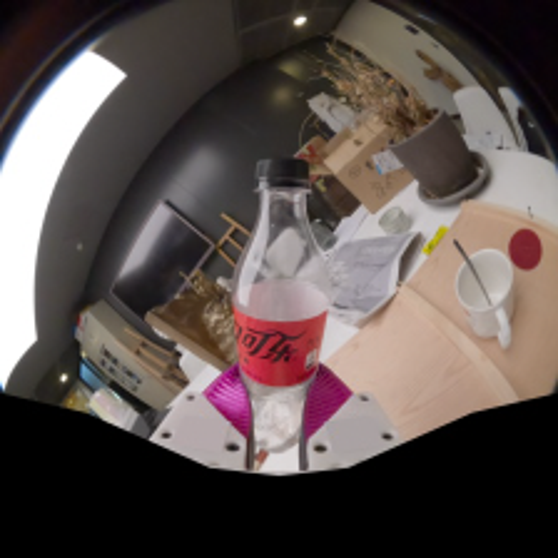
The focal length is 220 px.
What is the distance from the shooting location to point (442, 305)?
0.287 meters

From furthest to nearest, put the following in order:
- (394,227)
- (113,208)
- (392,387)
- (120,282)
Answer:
1. (120,282)
2. (113,208)
3. (394,227)
4. (392,387)

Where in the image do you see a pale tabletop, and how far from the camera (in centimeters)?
(424, 337), 28.1 centimeters

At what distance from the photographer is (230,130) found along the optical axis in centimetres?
203.7

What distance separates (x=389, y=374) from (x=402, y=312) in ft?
0.410

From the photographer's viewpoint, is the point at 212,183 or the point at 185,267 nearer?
the point at 212,183

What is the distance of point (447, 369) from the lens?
0.682 feet

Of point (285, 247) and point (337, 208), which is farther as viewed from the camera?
point (337, 208)

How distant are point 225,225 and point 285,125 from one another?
1.376 metres

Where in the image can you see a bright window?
[63,150]

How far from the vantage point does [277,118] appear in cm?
202.9

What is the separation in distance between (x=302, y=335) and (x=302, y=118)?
2733 millimetres

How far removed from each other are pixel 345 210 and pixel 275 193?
2.156 meters

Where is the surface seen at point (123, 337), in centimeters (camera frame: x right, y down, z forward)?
(-223.1, 84.9, 239.7)

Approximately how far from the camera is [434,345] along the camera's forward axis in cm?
25.5

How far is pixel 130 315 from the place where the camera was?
8.485 ft

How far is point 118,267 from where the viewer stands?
93.91 inches

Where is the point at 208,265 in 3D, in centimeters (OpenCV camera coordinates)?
(-85.2, -14.7, 246.6)

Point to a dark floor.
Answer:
(237, 150)

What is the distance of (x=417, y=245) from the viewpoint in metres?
0.439
